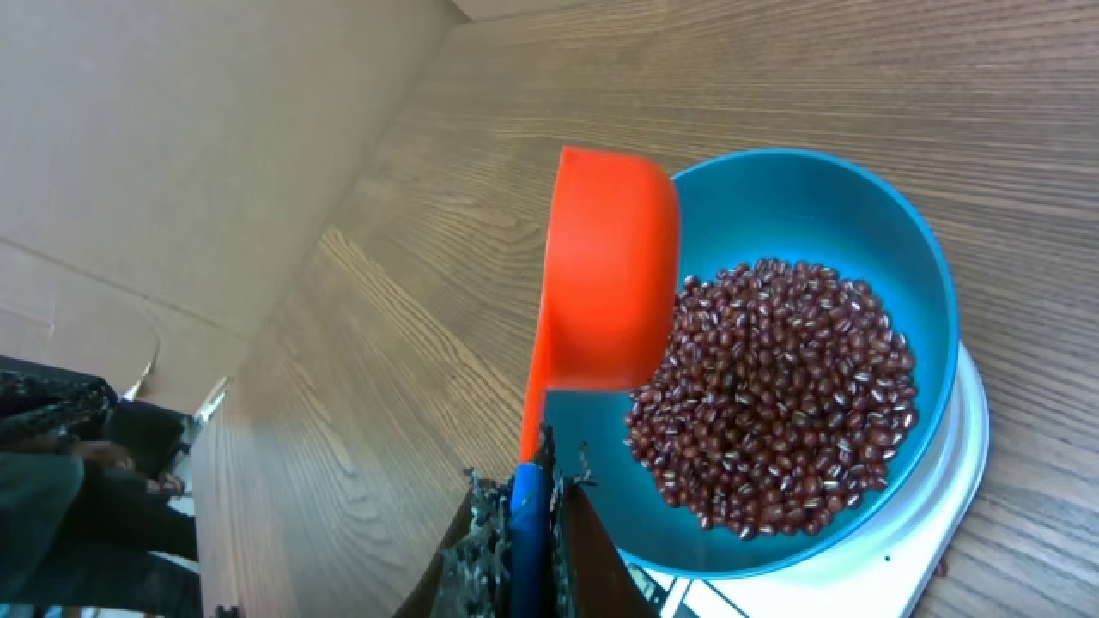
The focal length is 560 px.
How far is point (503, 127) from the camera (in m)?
0.623
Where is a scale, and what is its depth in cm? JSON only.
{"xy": [864, 581], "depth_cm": 21.1}
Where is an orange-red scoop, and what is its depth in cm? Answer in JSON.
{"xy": [612, 239], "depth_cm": 12.0}
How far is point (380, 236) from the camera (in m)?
0.730
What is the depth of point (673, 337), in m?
0.283
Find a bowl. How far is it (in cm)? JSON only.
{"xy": [780, 203], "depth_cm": 24.4}
